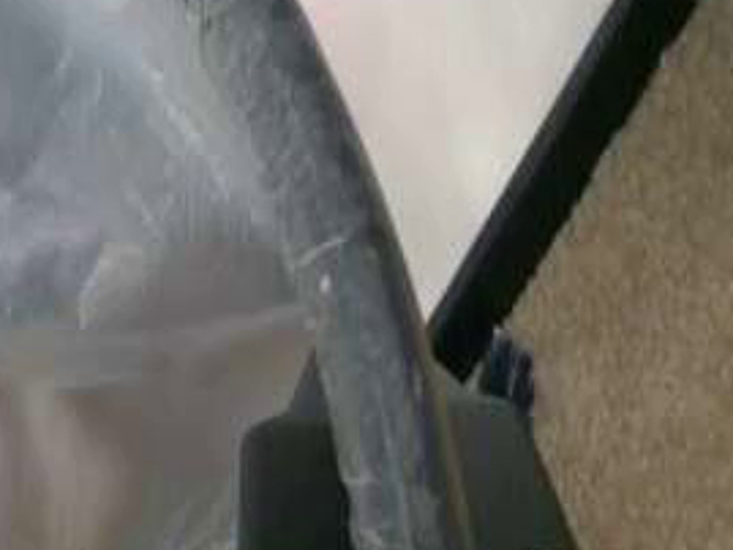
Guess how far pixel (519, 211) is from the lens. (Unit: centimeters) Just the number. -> 53.2
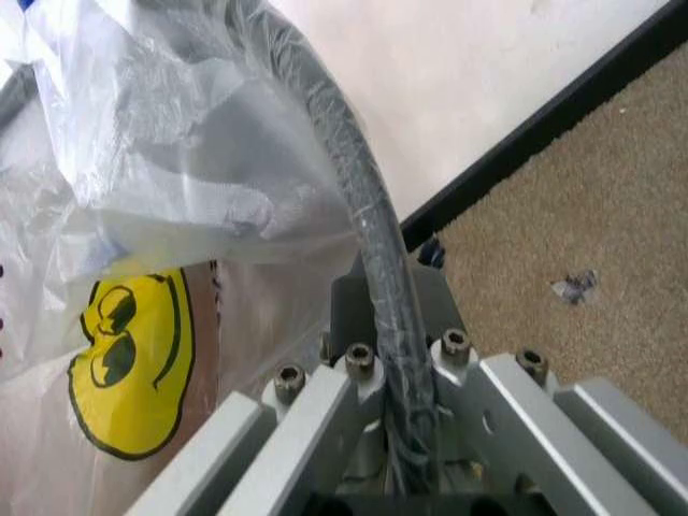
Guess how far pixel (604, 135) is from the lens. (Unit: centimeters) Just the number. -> 42.3
